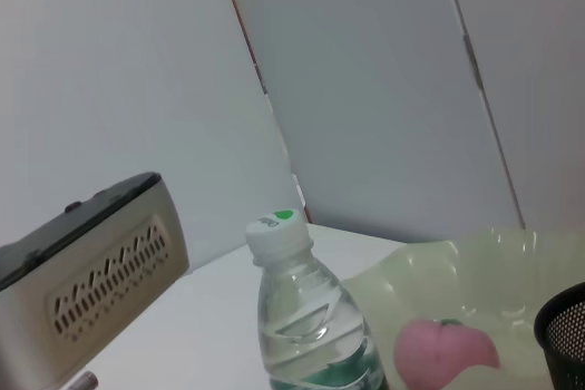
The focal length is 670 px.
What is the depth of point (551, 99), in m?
0.516
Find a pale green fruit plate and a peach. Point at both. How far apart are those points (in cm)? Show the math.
Pale green fruit plate: pixel (496, 272), depth ≈ 54.0 cm
Peach: pixel (442, 348), depth ≈ 43.4 cm
Offset across the image ≈ 7.9 cm
Depth offset = 54.0 − 43.4 = 10.6 cm
Straight-line distance = √(offset across the image² + depth offset²) = √(7.9² + 10.6²) = 13.2 cm
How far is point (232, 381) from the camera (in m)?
0.580
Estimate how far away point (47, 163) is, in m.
0.830
